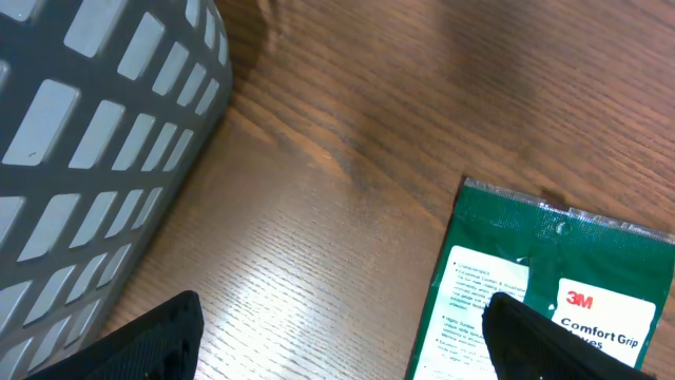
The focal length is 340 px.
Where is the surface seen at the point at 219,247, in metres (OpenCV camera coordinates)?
(-0.084, 0.039, 0.238)

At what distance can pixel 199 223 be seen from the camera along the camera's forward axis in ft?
0.78

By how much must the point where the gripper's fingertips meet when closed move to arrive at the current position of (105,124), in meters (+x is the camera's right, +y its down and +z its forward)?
(-0.085, -0.058, 0.029)

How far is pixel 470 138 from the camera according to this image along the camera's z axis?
0.760ft

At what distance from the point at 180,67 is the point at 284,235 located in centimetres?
12.4

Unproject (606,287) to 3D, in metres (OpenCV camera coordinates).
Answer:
(0.165, 0.060, 0.210)

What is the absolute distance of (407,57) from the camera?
235mm

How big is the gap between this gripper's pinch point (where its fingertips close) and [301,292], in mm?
146

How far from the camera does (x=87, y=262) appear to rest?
158 mm

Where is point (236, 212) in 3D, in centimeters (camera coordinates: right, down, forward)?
(-7.2, 1.5, 23.8)

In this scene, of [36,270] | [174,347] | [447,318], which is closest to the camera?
[174,347]

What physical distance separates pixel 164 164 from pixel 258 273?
9.7cm

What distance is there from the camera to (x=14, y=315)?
0.415ft

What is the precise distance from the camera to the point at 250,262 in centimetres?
23.6

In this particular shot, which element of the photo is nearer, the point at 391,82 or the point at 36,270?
the point at 36,270

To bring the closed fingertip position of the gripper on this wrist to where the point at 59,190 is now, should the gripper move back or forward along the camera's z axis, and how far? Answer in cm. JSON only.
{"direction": "forward", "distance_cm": 2.2}

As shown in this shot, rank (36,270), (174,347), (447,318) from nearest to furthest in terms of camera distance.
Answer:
(174,347), (36,270), (447,318)

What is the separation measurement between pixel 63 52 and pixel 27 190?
0.04 meters

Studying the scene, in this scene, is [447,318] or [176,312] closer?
[176,312]

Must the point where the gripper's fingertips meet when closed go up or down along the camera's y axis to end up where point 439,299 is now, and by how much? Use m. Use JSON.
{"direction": "down", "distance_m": 0.036}

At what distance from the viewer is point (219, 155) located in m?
0.24

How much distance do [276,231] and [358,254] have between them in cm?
5.8

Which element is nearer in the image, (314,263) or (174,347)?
(174,347)

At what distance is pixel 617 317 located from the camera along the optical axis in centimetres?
20.8

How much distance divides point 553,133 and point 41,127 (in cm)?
26.6

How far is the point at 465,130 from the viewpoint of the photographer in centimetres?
23.2

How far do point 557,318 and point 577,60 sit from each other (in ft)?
0.56
